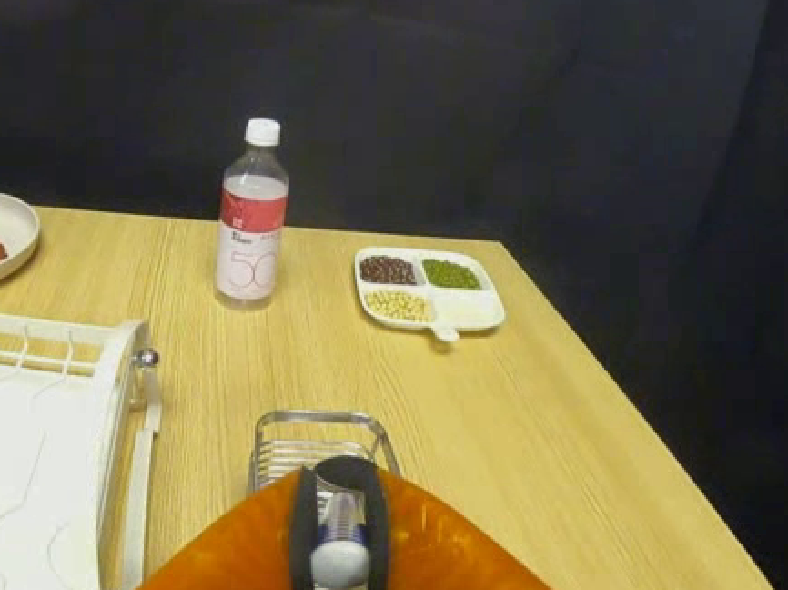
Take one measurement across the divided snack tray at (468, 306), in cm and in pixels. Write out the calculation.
Real size ~ 15.0 cm
Edge pixels: (358, 286), (500, 293)
Size in pixels = sqrt((500 - 358)**2 + (293 - 286)**2) = 142 px
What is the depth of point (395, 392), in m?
0.461
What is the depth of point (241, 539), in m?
0.102
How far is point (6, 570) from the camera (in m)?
0.235
